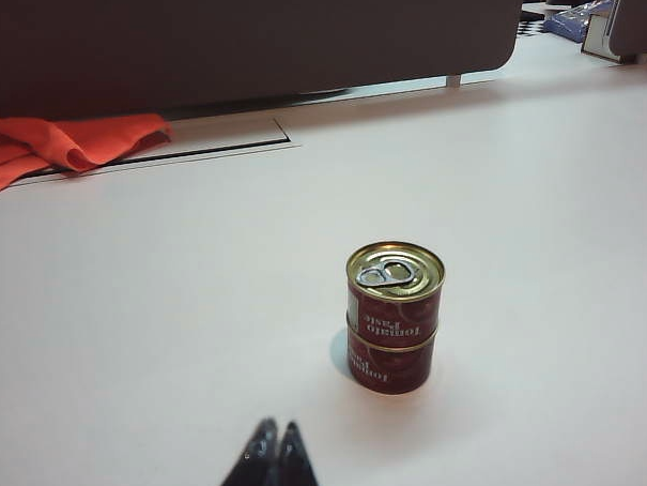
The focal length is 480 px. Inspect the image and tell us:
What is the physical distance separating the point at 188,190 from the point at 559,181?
393mm

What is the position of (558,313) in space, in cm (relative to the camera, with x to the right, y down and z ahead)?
(16.7, 5.0, 34.4)

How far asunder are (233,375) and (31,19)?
521 mm

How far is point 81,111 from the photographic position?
64.9 centimetres

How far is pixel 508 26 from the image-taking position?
77.4 cm

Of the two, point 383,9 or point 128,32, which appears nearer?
point 128,32

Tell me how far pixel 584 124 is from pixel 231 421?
612 mm

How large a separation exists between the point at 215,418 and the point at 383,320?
11.2 centimetres

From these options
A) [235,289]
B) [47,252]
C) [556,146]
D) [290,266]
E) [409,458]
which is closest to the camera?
[409,458]

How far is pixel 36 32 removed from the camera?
58.2 centimetres

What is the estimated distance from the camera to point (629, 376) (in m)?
0.294

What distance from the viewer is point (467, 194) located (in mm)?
496

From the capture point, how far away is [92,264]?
407 mm

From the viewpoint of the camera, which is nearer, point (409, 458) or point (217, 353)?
point (409, 458)

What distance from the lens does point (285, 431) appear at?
0.881ft

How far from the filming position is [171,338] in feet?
1.088

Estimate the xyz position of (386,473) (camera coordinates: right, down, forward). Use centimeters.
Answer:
(3.2, 11.7, 24.7)

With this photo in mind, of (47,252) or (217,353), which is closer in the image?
(217,353)

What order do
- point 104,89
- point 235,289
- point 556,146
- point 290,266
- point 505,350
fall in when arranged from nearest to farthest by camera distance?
1. point 505,350
2. point 235,289
3. point 290,266
4. point 556,146
5. point 104,89

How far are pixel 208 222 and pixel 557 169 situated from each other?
38.3 centimetres

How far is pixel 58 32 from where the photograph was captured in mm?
588

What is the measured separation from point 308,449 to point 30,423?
6.29 inches

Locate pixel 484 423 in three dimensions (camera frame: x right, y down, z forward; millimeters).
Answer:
(90, 100, 270)
